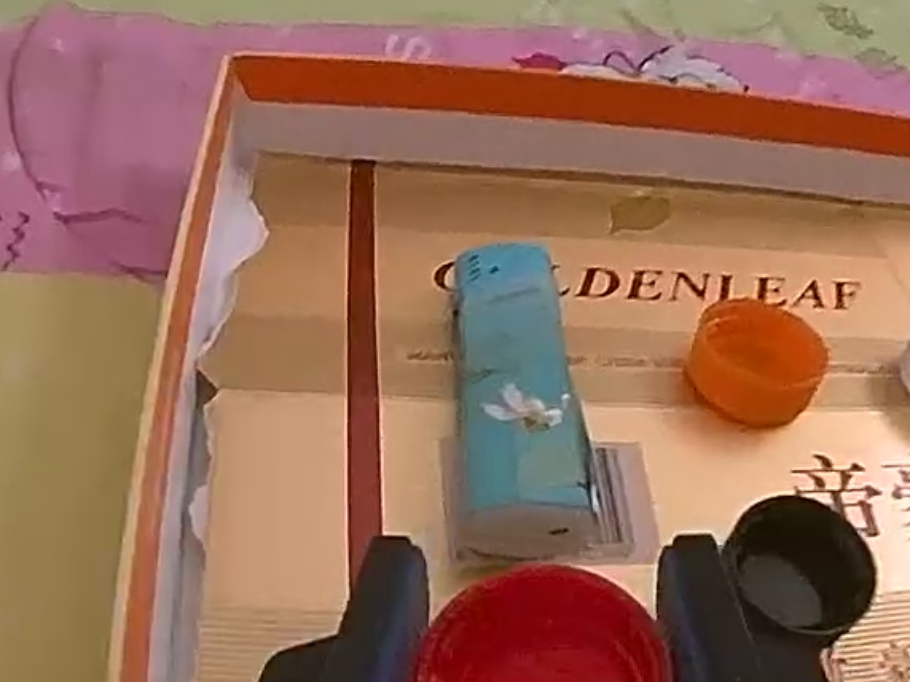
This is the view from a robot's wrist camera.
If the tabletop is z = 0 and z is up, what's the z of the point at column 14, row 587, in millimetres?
~0 mm
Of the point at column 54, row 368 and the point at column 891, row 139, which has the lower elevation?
the point at column 54, row 368
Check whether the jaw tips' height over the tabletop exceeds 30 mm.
yes
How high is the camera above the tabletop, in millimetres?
~160 mm
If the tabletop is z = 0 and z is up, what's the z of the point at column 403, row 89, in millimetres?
~26 mm
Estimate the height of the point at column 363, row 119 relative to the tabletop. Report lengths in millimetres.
~17 mm
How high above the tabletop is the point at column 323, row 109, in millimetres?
~19 mm
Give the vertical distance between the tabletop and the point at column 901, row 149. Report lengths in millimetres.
~22 mm
